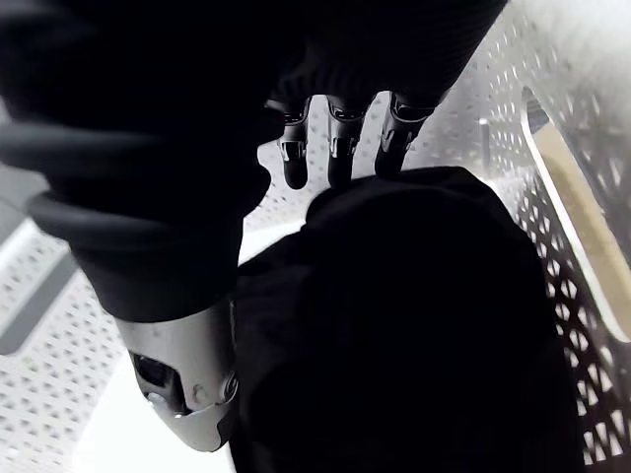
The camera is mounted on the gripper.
Q: what is distance of point (555, 52) to the camera
[centimeters]
A: 11.1cm
Q: I'm trying to figure out how much farther back point (45, 257) is than point (133, 218). Any idea? [centimeters]
A: 21.4cm
Q: Is point (578, 323) more distant from the camera than 21cm?
A: Nope
Q: What's the distance from my viewpoint to point (606, 402)? [centimeters]
A: 10.1cm
Q: Estimate depth: point (36, 319). [centimeters]
A: 24.5cm
Q: Point (578, 323) to point (36, 319), how far? [centimeters]
A: 35.7cm
Q: Say the depth of point (51, 411). [centimeters]
A: 23.4cm
